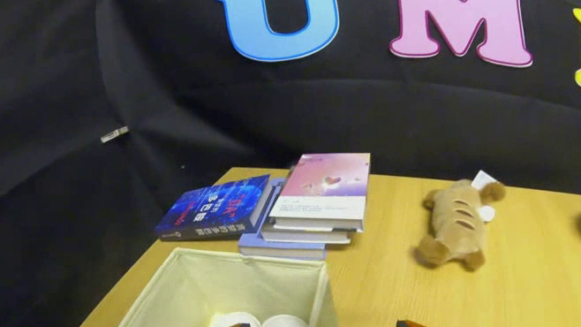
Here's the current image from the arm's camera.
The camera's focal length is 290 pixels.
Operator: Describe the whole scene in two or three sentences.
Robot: A light wooden table stands in front of a black cloth backdrop decorated with large colorful letters. On the table are several books, a brown plush toy, and an open pale box with round white items inside.
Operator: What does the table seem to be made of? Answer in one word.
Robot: Wood
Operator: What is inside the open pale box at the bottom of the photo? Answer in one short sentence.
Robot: Round white objects are in the box.
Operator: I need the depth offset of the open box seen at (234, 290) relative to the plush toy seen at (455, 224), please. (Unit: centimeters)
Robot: Approximately -8.4 centimeters
